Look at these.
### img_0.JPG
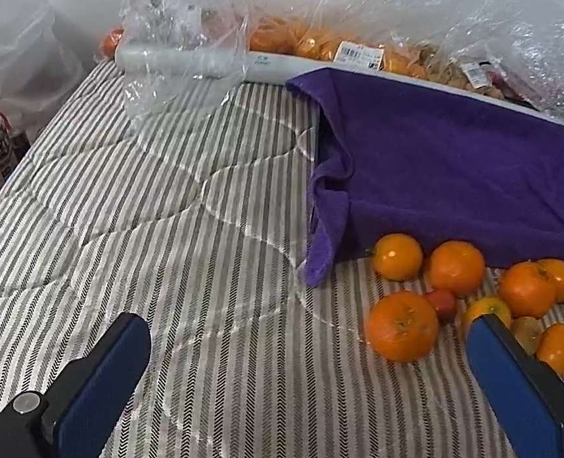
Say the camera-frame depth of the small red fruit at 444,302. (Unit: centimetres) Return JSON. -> {"answer_cm": 23.3}
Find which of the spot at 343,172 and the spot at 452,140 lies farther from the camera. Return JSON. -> {"answer": "spot at 452,140"}
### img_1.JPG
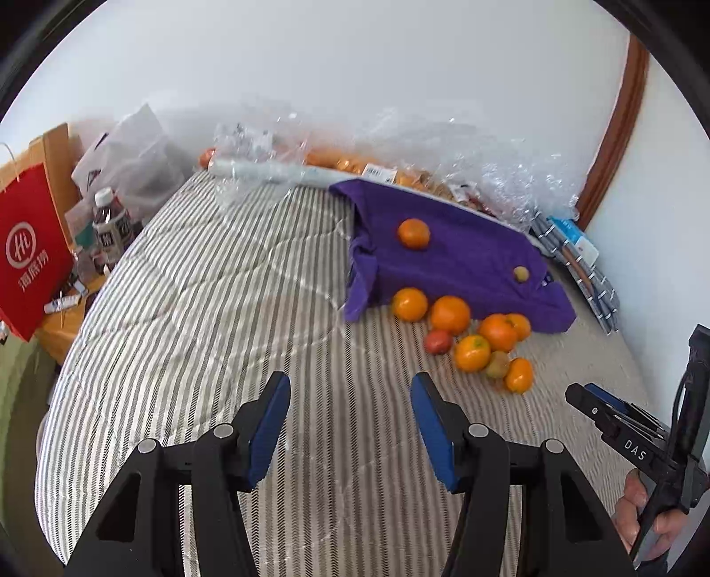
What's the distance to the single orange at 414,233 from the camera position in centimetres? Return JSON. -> {"answer_cm": 31.5}
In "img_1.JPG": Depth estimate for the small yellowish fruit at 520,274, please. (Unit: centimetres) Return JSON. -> {"answer_cm": 34.6}
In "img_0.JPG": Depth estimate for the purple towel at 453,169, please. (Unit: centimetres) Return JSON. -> {"answer_cm": 34.3}
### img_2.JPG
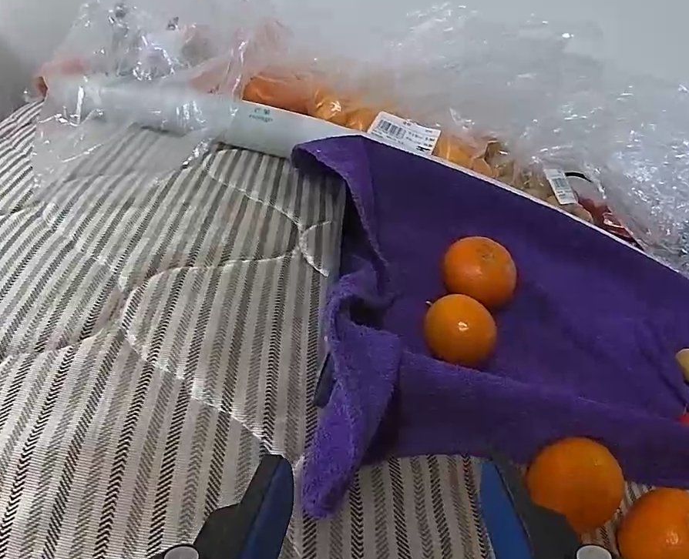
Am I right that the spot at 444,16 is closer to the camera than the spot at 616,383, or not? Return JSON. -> {"answer": false}
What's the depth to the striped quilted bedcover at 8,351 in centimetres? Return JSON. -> {"answer_cm": 14.8}
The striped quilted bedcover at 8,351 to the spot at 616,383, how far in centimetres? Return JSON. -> {"answer_cm": 29.9}
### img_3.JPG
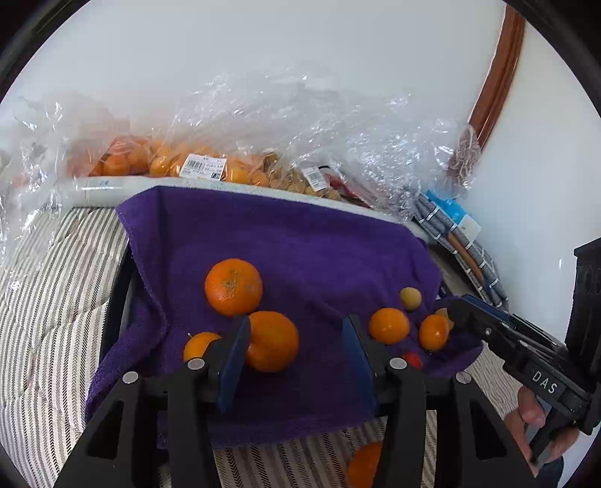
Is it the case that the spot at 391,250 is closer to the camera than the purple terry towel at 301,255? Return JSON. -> {"answer": false}
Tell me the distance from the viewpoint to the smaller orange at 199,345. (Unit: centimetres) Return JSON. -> {"answer_cm": 11.1}
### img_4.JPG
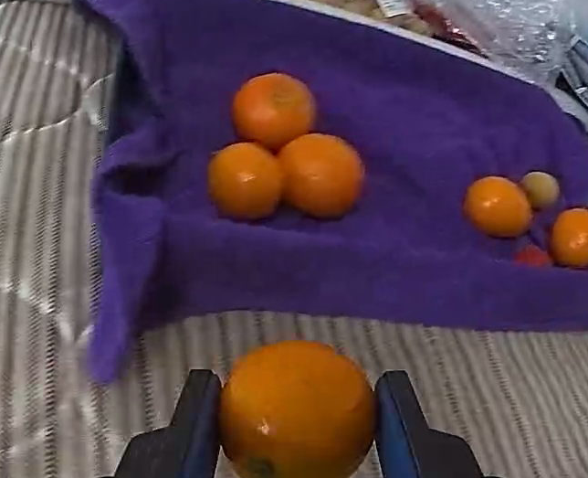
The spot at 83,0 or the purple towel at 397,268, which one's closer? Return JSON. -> {"answer": "purple towel at 397,268"}
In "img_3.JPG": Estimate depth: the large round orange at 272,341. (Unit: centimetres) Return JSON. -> {"answer_cm": 12.9}
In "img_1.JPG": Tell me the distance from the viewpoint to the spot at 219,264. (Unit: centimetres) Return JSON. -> {"answer_cm": 25.1}
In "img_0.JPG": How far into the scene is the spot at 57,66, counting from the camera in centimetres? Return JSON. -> {"answer_cm": 46.5}
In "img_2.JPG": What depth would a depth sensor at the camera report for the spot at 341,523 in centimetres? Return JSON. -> {"answer_cm": 13.7}
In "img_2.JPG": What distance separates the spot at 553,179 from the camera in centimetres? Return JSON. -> {"answer_cm": 40.1}
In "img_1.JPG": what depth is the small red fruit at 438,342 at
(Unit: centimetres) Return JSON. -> {"answer_cm": 22.7}
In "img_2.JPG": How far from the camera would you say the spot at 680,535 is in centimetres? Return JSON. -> {"answer_cm": 12.8}
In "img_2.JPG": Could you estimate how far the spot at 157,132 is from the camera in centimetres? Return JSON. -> {"answer_cm": 31.8}
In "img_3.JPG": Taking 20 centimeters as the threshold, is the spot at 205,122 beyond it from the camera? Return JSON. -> {"answer": true}
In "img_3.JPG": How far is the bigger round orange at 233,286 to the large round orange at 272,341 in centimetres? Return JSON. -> {"answer_cm": 4.4}
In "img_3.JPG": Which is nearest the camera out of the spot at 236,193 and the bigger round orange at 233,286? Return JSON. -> {"answer": "bigger round orange at 233,286"}
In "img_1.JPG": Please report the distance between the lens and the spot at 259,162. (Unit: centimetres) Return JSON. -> {"answer_cm": 32.3}
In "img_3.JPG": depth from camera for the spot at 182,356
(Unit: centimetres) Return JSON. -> {"answer_cm": 12.5}
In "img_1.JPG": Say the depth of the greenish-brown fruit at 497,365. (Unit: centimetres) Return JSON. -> {"answer_cm": 21.9}
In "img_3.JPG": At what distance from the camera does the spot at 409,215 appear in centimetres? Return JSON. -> {"answer_cm": 31.7}
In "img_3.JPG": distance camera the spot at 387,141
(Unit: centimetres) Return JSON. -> {"answer_cm": 30.6}
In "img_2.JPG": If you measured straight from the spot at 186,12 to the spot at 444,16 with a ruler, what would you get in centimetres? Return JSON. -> {"answer_cm": 25.2}
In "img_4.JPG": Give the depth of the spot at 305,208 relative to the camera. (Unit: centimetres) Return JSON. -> {"answer_cm": 25.0}
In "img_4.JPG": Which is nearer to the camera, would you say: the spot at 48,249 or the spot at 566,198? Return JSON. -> {"answer": "spot at 48,249"}
